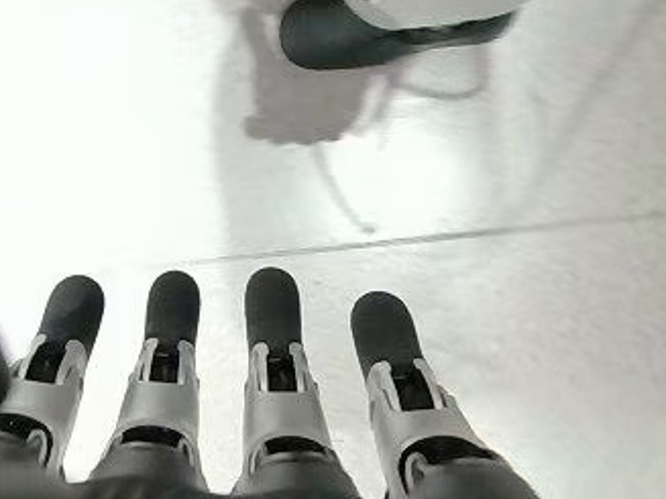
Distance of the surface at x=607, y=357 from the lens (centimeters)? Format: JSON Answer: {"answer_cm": 60.7}
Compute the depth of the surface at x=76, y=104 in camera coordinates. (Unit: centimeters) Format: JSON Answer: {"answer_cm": 56.4}
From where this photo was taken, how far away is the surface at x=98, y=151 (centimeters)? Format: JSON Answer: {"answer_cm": 57.1}
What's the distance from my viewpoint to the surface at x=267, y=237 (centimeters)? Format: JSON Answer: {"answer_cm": 56.9}
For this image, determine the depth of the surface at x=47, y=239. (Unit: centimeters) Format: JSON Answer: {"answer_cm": 58.3}
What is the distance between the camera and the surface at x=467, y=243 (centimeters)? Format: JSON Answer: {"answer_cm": 57.6}
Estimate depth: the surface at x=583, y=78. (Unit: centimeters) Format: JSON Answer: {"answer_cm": 57.0}
